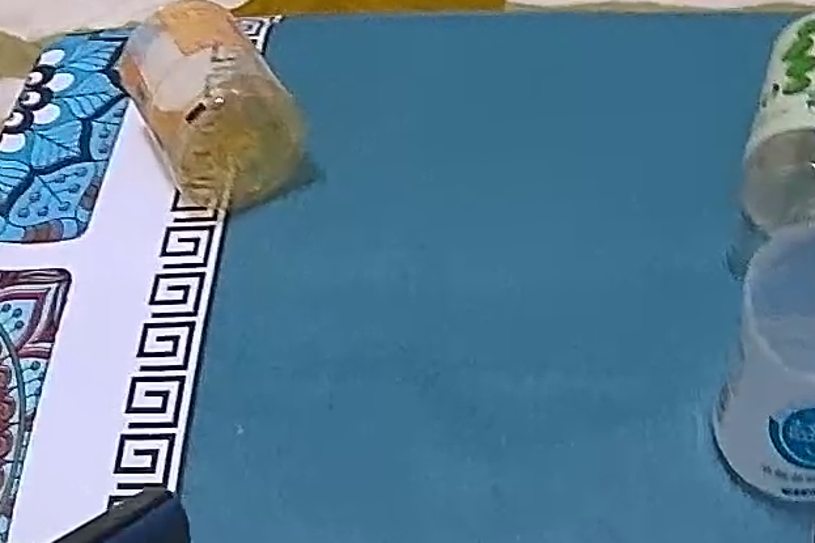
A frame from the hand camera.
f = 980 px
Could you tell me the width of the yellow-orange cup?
5.5 cm

